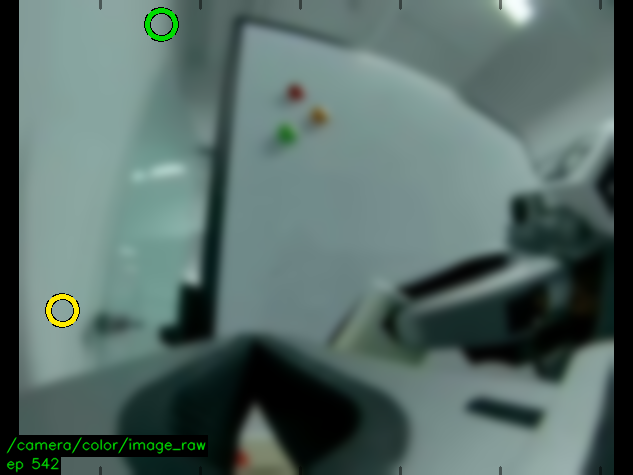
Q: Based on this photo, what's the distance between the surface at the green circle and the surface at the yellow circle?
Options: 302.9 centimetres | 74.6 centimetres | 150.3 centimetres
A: 150.3 centimetres
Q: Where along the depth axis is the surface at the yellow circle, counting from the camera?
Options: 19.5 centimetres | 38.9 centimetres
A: 38.9 centimetres
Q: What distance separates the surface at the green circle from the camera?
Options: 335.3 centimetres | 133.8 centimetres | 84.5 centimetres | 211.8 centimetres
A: 84.5 centimetres
